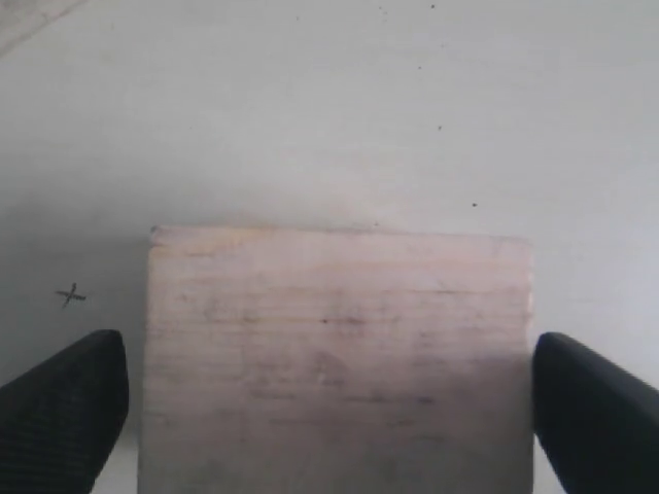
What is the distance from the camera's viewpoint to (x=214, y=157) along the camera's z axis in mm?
182

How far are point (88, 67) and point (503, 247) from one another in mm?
153

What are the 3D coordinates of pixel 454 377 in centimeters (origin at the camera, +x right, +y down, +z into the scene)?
(2.6, 3.1, 10.6)

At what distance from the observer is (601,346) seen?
0.194 meters

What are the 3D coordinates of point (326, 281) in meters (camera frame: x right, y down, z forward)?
(0.000, 0.011, 0.106)

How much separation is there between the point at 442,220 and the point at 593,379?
99mm

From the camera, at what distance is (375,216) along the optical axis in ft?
0.613

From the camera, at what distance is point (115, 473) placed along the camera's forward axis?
0.583 feet

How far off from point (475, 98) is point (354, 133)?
4.8cm

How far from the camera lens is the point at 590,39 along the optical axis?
0.198m

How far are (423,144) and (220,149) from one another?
75 mm

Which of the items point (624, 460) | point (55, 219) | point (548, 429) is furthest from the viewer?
point (55, 219)

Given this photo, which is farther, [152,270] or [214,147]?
[214,147]

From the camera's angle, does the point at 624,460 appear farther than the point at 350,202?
No

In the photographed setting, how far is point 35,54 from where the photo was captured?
17.8cm

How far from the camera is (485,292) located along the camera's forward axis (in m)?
0.107

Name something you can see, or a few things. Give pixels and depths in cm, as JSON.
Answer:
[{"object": "small pen cross", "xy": [71, 296], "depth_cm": 17.7}, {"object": "cube", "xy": [340, 351], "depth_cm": 10.5}]

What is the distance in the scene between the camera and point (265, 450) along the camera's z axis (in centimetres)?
10.3
